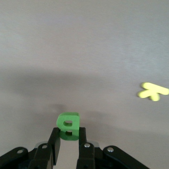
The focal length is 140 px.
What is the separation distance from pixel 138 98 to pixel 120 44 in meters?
0.08

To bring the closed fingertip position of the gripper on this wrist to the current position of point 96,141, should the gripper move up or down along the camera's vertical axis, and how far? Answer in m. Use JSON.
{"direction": "down", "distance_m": 0.024}

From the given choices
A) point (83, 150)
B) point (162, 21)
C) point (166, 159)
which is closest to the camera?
point (83, 150)

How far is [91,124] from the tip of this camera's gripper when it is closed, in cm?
4.7

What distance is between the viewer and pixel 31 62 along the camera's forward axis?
0.19 meters

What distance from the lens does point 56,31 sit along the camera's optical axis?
18.7cm

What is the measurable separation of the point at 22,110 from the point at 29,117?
0.049ft

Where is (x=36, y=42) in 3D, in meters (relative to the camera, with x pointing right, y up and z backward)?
(-0.068, 0.060, -0.189)

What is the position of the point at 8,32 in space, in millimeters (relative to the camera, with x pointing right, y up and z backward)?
(-108, 75, -189)

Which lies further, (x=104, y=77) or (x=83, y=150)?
(x=104, y=77)

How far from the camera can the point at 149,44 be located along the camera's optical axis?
0.18 meters

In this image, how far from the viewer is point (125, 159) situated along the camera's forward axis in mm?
98

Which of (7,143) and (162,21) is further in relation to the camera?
(7,143)

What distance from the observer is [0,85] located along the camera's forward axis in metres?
0.20

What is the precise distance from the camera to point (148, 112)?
0.20m

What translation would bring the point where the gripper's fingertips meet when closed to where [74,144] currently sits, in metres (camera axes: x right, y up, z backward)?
(0.004, -0.030, -0.041)

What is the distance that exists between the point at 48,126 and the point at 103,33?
15.5 cm

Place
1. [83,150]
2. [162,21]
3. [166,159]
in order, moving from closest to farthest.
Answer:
[83,150] < [162,21] < [166,159]

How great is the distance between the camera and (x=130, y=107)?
0.641 ft

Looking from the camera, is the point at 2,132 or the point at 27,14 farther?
the point at 2,132

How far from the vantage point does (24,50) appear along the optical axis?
191 mm

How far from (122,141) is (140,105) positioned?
2.35 inches

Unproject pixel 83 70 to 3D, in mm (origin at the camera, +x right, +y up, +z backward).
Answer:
(-2, 20, -191)

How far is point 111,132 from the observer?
0.658 ft

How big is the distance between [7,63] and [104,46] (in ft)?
0.47

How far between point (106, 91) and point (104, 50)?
57 mm

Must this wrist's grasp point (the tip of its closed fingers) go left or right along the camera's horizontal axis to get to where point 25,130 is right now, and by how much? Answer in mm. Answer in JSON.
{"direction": "left", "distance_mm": 72}
